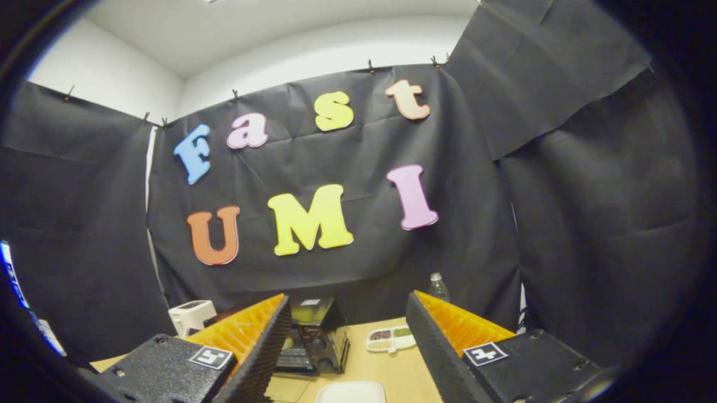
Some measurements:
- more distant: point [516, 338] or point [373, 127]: Point [373, 127].
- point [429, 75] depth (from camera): 49 inches.
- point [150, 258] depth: 34 inches.
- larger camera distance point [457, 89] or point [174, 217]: Point [457, 89].
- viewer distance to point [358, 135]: 46 inches.
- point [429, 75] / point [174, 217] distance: 70 inches.
